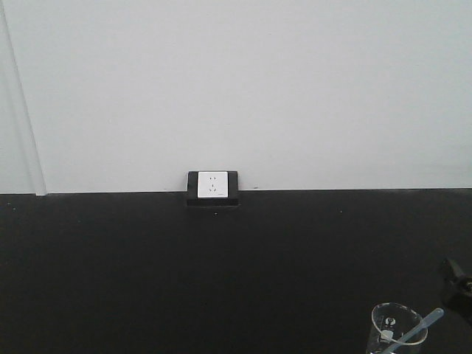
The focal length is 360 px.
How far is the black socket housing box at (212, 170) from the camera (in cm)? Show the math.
Edges: (188, 171), (237, 170)
True size ~ 14.5 cm
Size in the image = sqrt((237 - 188)**2 + (171 - 170)**2) = 49 px
Depth = focal length * true size / size in the image = 360 * 14.5 / 49 = 106.5 cm
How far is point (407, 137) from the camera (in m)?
1.07
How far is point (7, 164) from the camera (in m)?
1.05
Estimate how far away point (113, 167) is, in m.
1.07
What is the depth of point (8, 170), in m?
1.05
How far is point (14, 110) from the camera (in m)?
0.98
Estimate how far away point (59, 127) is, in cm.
101.8
